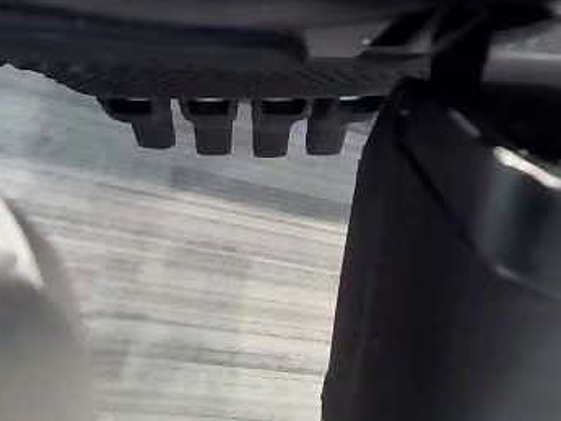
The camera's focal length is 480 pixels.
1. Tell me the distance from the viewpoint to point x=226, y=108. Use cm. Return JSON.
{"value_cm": 12.0}
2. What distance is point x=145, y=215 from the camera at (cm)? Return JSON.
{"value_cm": 53.9}
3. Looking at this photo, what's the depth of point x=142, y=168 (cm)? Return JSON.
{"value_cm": 53.8}
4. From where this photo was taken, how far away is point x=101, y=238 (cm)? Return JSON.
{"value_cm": 52.0}
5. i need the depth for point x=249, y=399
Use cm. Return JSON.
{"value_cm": 57.9}
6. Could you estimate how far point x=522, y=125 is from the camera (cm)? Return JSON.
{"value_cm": 5.5}
